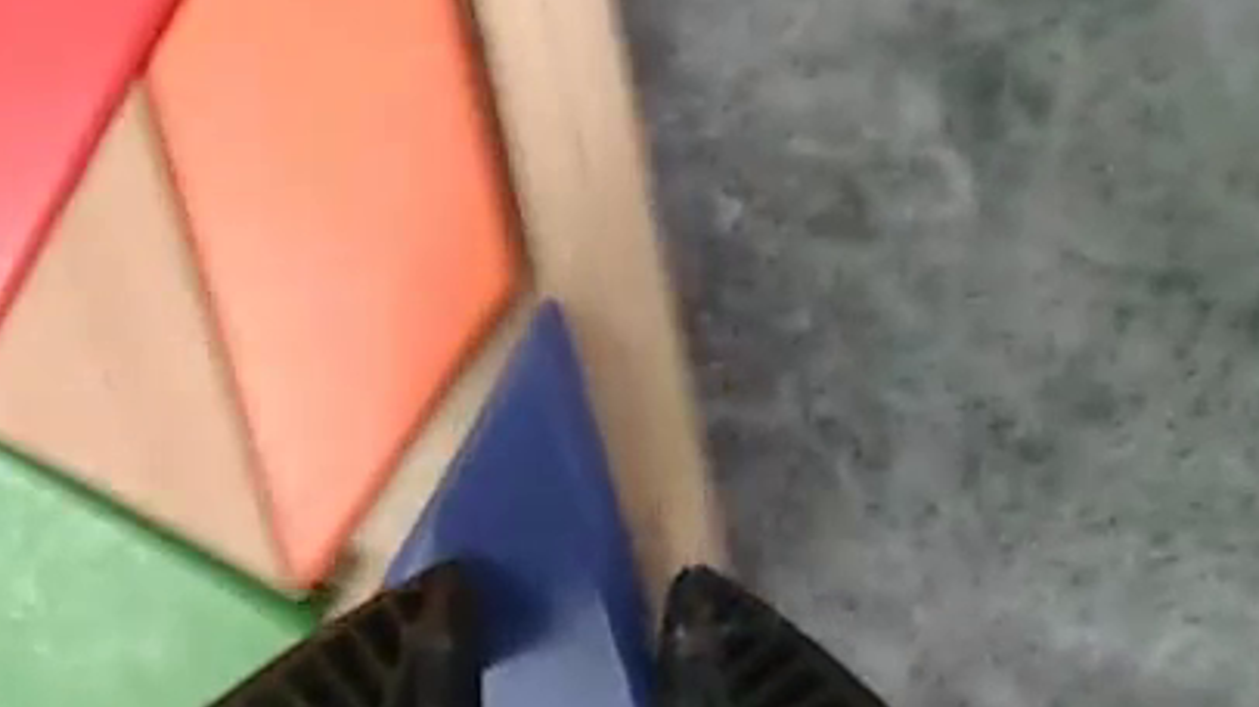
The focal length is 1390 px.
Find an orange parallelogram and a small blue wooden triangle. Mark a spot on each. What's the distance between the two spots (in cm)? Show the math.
Orange parallelogram: pixel (327, 144), depth ≈ 11.2 cm
Small blue wooden triangle: pixel (541, 479), depth ≈ 11.8 cm
Offset in the image plane ≈ 3.2 cm
Depth offset = 11.8 − 11.2 = 0.6 cm
Total distance = √(offset in the image plane² + depth offset²) = √(3.2² + 0.6²) = 3.3 cm
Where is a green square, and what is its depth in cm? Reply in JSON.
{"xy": [63, 640], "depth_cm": 12.8}
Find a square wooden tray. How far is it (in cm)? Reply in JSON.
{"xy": [565, 113], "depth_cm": 11.3}
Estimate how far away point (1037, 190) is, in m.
0.12
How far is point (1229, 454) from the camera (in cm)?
12.7
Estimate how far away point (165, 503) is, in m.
0.12
